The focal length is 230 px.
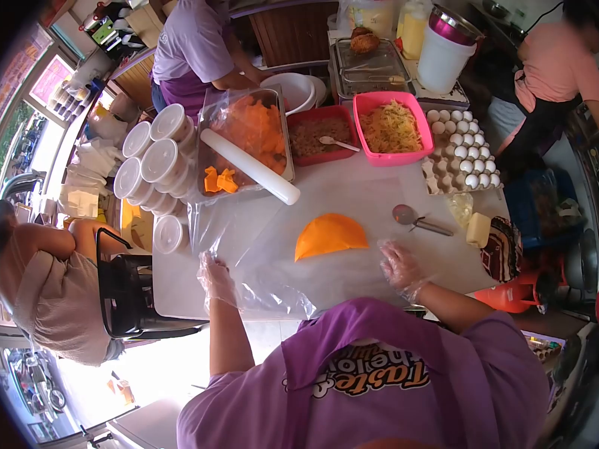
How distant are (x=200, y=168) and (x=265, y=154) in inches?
7.20

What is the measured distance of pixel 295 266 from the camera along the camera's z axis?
58.7cm

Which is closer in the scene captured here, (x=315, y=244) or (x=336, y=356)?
(x=336, y=356)

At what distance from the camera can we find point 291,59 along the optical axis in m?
1.040

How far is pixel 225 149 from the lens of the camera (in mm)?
532

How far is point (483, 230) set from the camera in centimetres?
47.6

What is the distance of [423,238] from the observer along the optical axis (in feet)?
1.778

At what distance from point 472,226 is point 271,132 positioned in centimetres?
61.0

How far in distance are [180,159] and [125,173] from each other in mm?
177

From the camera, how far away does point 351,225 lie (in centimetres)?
57.3

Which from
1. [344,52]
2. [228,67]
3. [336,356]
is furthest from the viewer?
[344,52]

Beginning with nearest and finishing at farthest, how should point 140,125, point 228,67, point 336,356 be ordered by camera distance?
point 336,356 < point 140,125 < point 228,67

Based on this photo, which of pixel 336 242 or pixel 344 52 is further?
pixel 344 52

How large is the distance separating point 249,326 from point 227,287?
991 millimetres

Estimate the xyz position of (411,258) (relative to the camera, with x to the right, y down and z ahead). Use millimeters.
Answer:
(269, 83, 506)

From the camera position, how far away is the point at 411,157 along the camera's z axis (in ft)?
1.658

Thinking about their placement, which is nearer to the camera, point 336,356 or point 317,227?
point 336,356

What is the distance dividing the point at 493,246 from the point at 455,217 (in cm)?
15.6

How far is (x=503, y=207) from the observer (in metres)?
0.508

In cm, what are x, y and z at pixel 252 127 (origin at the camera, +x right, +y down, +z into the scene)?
(-12.3, -24.6, 54.4)

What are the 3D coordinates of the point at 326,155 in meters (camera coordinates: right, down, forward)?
(0.073, -0.190, 0.609)

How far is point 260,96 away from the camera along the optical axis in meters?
0.573

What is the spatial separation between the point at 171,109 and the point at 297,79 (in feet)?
1.809
